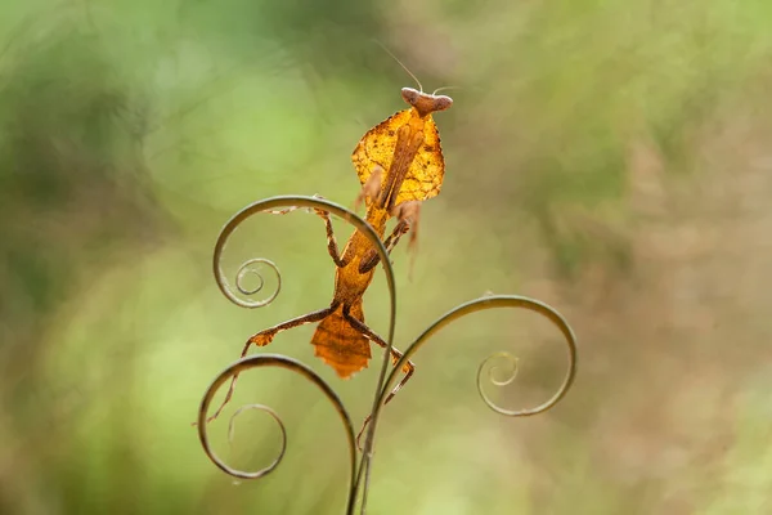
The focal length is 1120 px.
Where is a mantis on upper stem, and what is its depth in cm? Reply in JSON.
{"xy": [385, 196], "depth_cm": 18.9}
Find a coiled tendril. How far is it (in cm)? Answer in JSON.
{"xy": [278, 458], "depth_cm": 16.7}
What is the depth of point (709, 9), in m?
0.232
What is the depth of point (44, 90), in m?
0.233
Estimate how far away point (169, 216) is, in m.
0.239
